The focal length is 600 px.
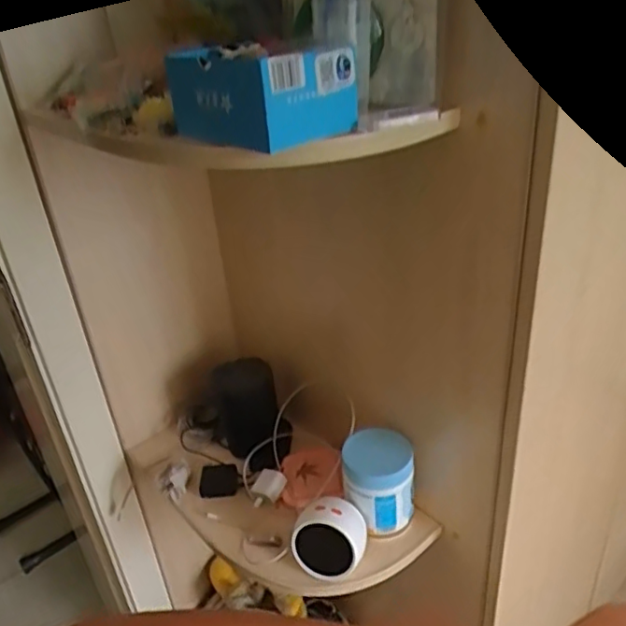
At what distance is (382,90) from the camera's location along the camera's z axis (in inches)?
23.32

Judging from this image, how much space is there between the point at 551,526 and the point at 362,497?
312 mm

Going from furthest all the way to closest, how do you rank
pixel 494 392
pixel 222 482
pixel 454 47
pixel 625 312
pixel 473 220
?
1. pixel 222 482
2. pixel 625 312
3. pixel 494 392
4. pixel 473 220
5. pixel 454 47

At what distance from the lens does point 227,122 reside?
0.489 meters

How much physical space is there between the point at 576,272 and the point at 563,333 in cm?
7.2

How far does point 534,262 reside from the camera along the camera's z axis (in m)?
0.573

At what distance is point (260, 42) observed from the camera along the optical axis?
0.535m

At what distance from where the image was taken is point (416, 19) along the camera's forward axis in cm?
54.7

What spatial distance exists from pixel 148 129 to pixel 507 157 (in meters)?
0.350

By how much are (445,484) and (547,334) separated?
31.8cm

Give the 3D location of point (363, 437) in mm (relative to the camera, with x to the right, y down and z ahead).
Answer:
(70, 171, 816)

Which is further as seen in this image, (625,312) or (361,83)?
(625,312)

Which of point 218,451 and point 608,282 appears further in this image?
point 218,451

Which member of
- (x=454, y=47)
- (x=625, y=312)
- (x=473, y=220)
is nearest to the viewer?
(x=454, y=47)

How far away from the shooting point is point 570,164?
552 millimetres

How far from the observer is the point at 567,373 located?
28.24 inches

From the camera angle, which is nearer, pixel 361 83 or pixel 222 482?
pixel 361 83

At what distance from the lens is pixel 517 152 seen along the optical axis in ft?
1.793

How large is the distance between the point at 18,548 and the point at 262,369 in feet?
4.626

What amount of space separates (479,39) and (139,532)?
3.141 feet

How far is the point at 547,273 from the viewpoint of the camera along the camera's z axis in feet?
1.917

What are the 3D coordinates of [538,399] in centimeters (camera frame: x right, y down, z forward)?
(25.9, 9.9, 68.3)

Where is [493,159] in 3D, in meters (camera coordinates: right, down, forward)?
(0.173, -0.147, 0.570)
